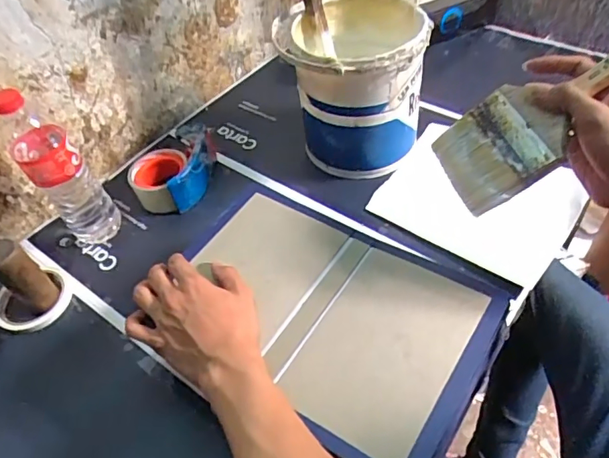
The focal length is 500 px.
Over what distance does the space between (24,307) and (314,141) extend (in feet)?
1.442

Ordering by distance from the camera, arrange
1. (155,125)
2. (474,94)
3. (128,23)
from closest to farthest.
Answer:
1. (128,23)
2. (155,125)
3. (474,94)

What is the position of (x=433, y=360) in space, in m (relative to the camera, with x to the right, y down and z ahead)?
(0.112, 0.114, 0.425)

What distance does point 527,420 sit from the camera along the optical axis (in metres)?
0.797

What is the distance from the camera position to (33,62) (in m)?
0.666

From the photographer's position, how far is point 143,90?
80.5 centimetres

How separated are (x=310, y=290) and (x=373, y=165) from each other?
295 millimetres

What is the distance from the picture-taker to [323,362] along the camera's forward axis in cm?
44.1

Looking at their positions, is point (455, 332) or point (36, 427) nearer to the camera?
point (455, 332)

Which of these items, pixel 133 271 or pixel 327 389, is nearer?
pixel 327 389

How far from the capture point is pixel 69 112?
2.379 feet

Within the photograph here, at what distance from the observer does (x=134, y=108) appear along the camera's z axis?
806 mm

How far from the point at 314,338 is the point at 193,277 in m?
0.124

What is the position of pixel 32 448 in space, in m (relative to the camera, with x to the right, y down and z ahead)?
(-0.291, 0.235, 0.538)

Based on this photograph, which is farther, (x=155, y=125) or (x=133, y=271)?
(x=155, y=125)

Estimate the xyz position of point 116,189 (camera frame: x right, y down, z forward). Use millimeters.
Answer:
(-282, -59, 766)

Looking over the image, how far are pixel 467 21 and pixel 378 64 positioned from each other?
0.517 metres

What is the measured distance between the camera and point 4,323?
2.057 feet

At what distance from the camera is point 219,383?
1.303 feet

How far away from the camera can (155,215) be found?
2.391ft

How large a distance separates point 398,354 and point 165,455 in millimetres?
268

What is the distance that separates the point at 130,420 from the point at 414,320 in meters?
0.325

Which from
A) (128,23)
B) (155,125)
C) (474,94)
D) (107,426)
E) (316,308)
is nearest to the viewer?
(316,308)
